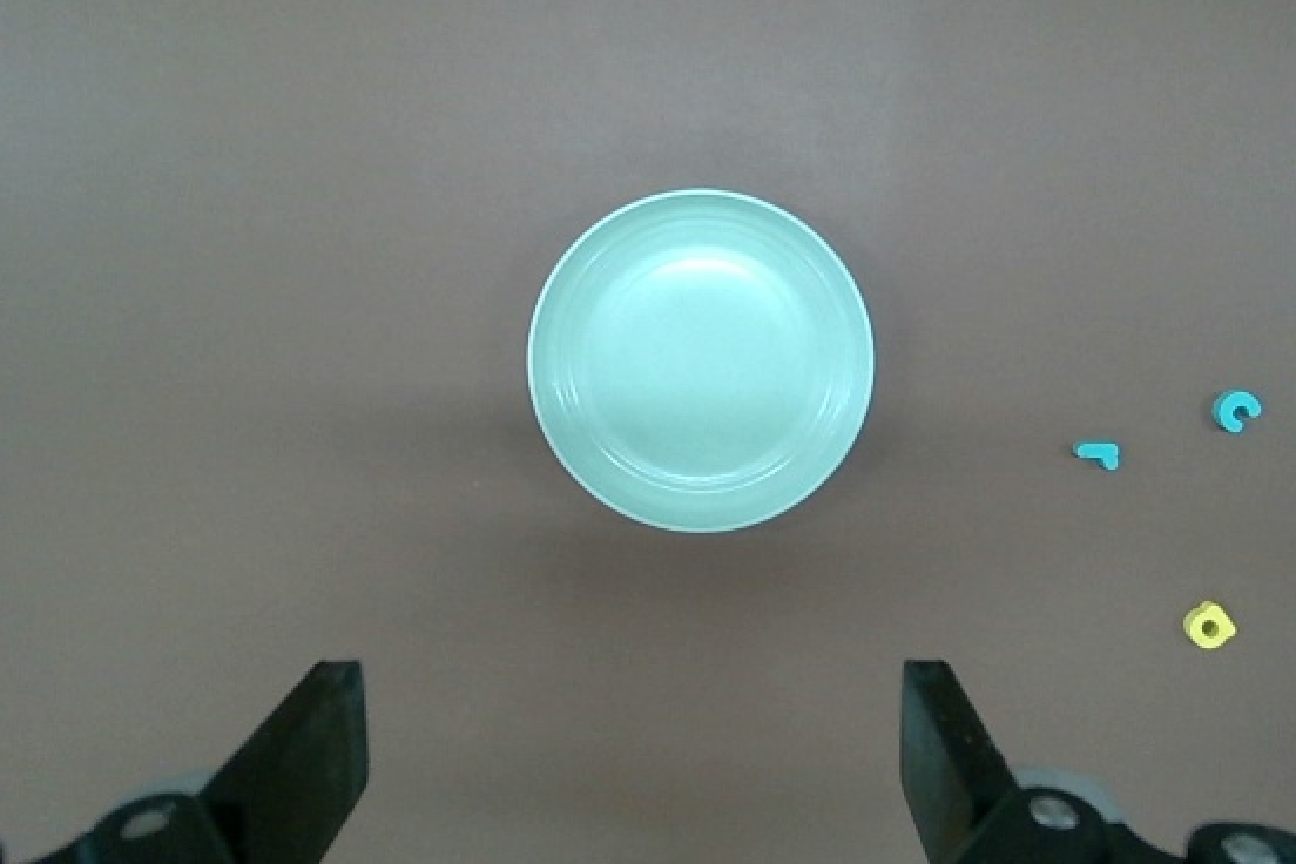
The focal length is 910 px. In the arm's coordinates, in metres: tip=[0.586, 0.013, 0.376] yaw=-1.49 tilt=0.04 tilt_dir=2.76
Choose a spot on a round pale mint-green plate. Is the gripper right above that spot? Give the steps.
Round pale mint-green plate: pixel (698, 332)
Spot straight below the gripper: (688, 361)
Error right in the picture ≈ 0.006 m
Error up in the picture ≈ 0.018 m
Picture right, in the arm's axes = (cos(yaw), sin(yaw)) = (cos(-1.49), sin(-1.49)) = (0.081, -0.997)
Picture up, in the arm's axes = (-sin(yaw), cos(yaw)) = (0.997, 0.081)
Move = error right × picture right + error up × picture up = 0.006 × (0.081, -0.997) + 0.018 × (0.997, 0.081) = (0.018, -0.005) m
New position = tip + move = (0.586, 0.013) + (0.018, -0.005) = (0.604, 0.008) m
Distance to move = √(0.018² + (-0.005)²) = 0.019 m
Lined up (within 0.02 m)? 0.019 < 0.02, so yes
